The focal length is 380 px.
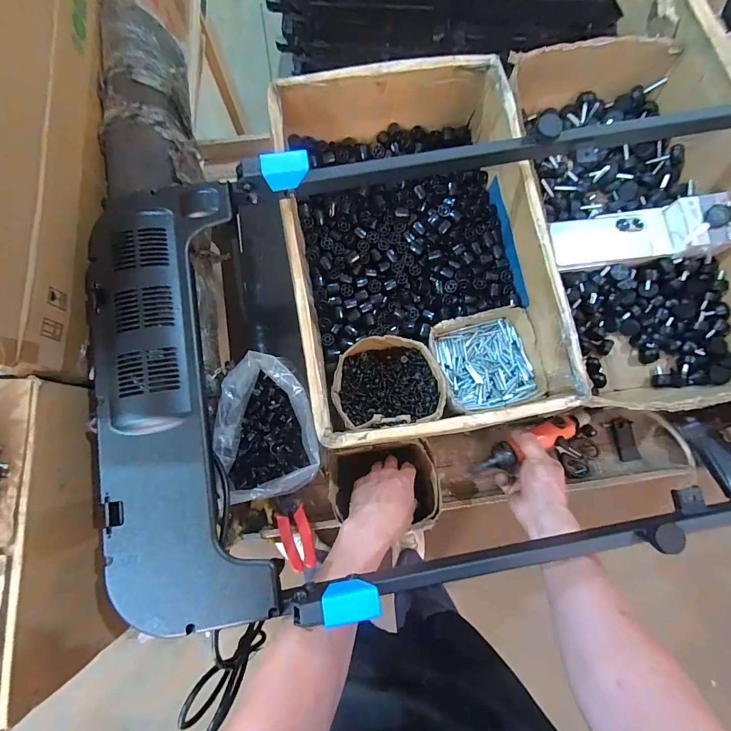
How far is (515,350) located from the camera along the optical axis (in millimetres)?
604

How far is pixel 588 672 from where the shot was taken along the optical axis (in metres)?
0.356

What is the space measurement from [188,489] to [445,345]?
0.415m

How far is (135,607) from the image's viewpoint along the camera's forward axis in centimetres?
36.7

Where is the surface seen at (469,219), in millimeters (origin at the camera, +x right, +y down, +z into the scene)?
(172, -243, 626)

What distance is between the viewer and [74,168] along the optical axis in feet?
1.507

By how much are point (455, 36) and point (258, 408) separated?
1311mm

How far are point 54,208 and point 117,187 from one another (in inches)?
3.42

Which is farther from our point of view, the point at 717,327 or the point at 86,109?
the point at 717,327

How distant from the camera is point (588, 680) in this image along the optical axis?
352 mm

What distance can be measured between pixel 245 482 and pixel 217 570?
127 millimetres

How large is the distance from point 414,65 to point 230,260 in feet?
1.461

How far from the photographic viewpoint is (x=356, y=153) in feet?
2.096

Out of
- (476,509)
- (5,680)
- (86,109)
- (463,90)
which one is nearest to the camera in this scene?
(5,680)

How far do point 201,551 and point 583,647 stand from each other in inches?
15.40

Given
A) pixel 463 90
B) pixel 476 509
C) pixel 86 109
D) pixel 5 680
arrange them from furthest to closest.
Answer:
pixel 476 509, pixel 463 90, pixel 86 109, pixel 5 680

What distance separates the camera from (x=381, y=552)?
1.478 ft

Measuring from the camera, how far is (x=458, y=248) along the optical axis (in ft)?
2.033

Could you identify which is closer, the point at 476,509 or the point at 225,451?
the point at 225,451

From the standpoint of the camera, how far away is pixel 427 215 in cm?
63.9

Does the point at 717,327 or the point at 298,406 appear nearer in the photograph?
the point at 298,406

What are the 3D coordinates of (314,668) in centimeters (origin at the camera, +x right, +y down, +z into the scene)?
(-5.0, 29.4, 36.5)

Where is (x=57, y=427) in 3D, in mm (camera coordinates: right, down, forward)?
(-346, 69, 423)
